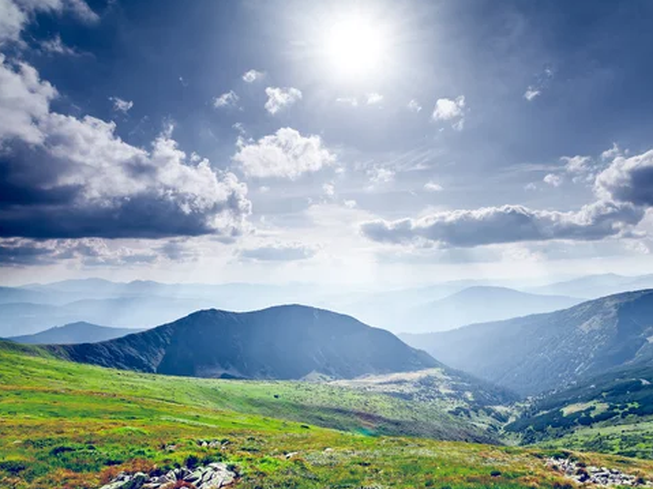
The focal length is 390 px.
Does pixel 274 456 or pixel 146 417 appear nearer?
pixel 274 456

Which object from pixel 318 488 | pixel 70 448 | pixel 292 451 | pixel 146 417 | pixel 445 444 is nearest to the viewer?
pixel 318 488

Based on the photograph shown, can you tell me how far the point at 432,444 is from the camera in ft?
187

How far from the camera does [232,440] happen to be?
164ft

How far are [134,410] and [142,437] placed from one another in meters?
39.5

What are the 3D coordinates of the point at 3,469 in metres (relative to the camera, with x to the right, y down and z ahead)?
(-24.74, 17.39, 32.95)

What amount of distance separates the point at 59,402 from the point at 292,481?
66.3 metres

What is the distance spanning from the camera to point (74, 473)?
107ft

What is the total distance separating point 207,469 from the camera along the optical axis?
1368 inches

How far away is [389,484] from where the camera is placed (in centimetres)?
3264

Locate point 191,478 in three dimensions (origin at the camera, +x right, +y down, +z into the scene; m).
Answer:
(-10.56, 18.72, 32.78)

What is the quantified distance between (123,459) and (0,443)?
12668 mm

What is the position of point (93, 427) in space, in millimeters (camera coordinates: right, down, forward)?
(-28464, 22575, 51641)

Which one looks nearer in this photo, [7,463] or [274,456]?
[7,463]

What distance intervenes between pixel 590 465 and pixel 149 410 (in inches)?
3025

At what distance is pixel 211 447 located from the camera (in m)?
44.1

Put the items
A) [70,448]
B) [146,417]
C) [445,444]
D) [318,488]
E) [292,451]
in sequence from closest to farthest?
[318,488]
[70,448]
[292,451]
[445,444]
[146,417]

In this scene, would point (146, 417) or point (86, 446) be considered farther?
point (146, 417)

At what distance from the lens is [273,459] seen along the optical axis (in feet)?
131

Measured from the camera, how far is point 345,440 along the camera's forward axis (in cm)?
5668

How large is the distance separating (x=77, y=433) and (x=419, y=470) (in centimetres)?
3624

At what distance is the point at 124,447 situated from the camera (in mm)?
40183

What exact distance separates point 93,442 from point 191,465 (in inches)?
499
